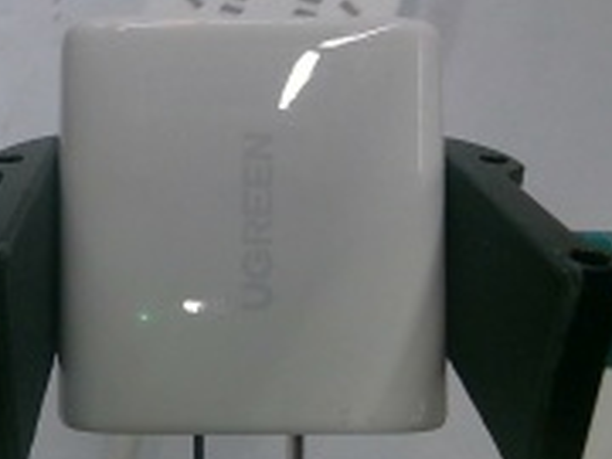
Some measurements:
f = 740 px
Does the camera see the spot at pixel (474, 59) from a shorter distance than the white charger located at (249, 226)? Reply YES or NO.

NO

